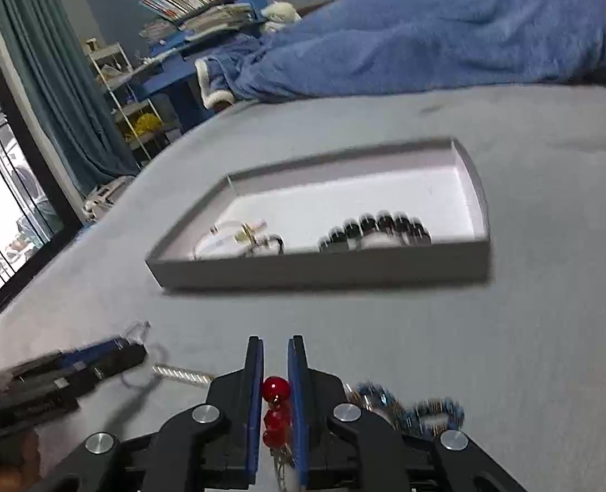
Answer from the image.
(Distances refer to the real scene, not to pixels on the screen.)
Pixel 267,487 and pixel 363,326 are 11.4 centimetres apart.
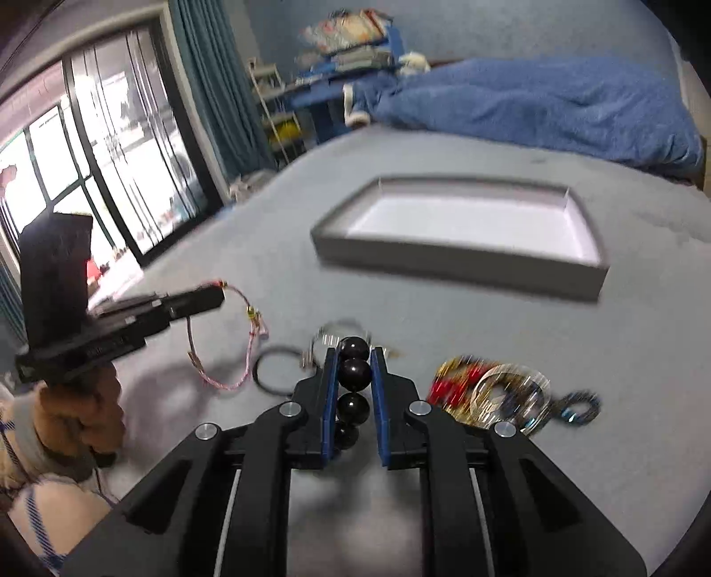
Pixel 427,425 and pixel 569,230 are 31.0 centimetres apart.
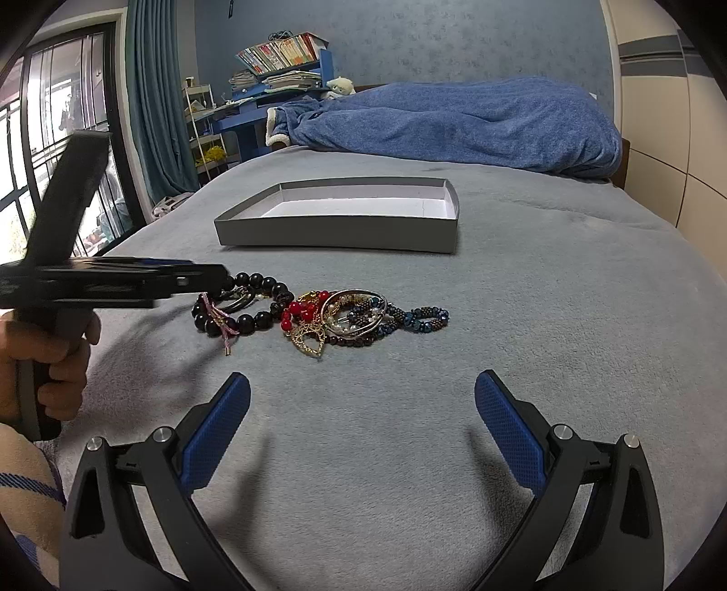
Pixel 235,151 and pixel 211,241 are 209.8 centimetres apart.
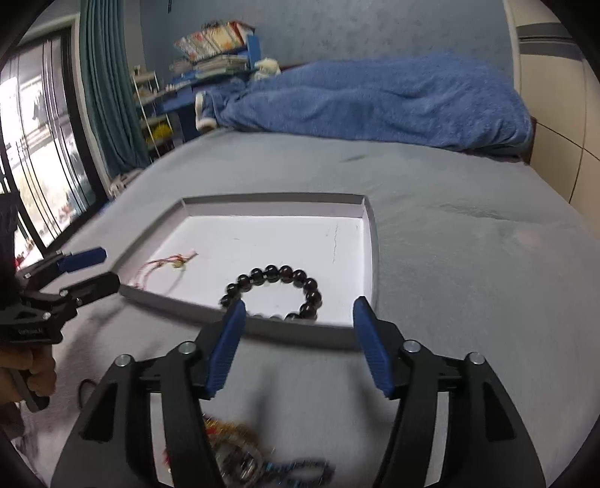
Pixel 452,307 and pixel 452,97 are 76.0 centimetres apart.
